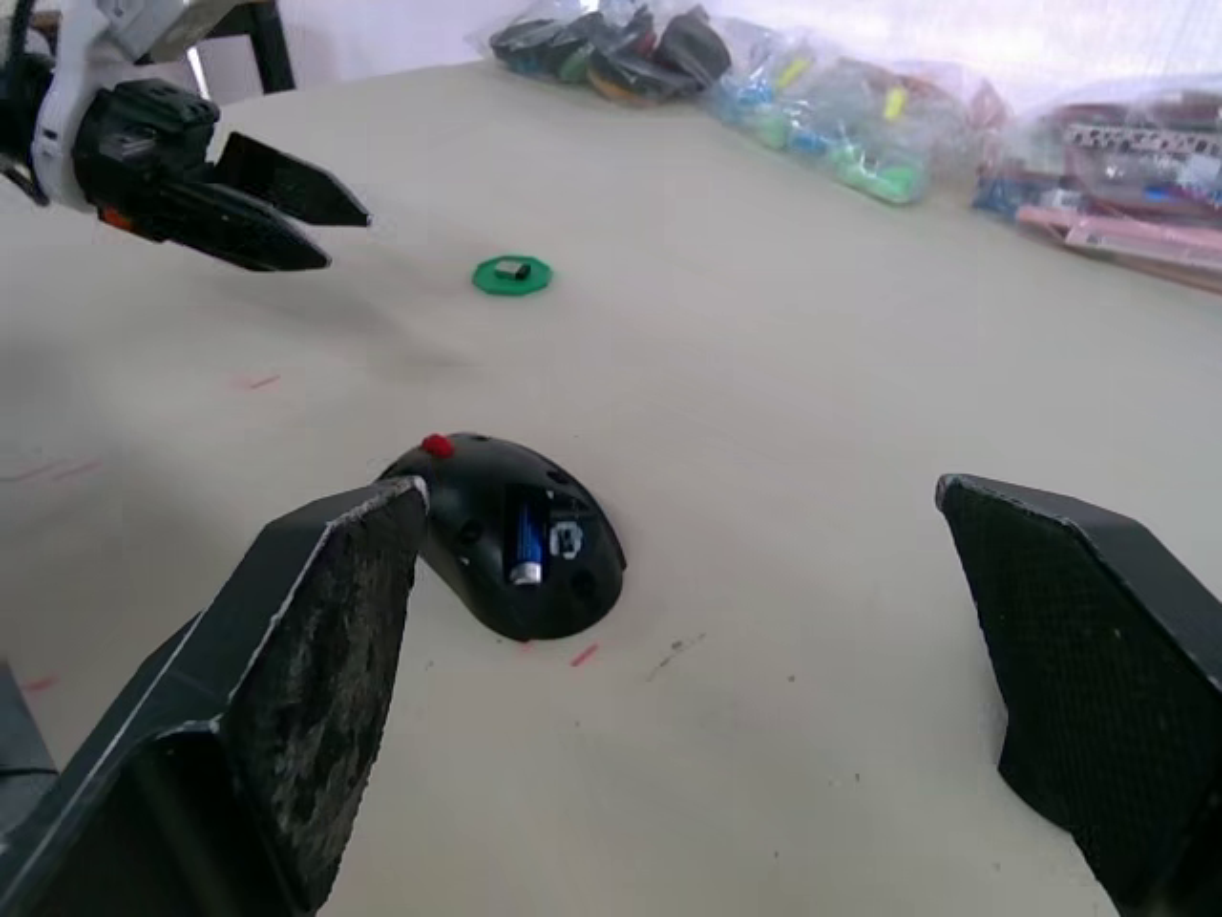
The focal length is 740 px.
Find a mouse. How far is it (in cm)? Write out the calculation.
Position in the image: (524, 543)
Edge pixels: (449, 585), (570, 474)
Apparent size = √((570 − 449)² + (585 − 474)²) = 164 px
Actual size ≈ 6.1 cm
Depth = focal length × actual size ÷ apparent size = 740 × 6.1 ÷ 164 = 27.5 cm
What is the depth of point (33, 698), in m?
0.24
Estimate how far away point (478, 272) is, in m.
0.46
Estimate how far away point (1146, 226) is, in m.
0.48
